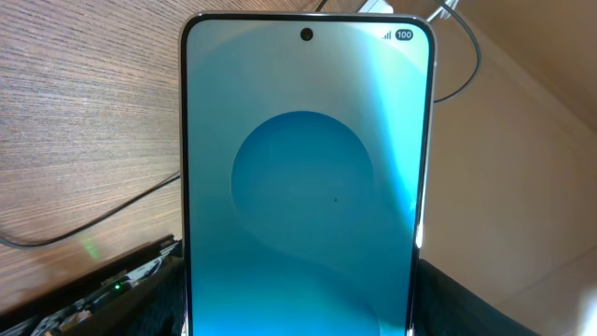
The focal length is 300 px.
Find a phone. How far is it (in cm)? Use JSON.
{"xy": [308, 84], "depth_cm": 8.2}
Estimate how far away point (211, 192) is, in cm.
8.5
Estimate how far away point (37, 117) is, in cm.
17.5
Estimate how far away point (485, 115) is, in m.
0.712
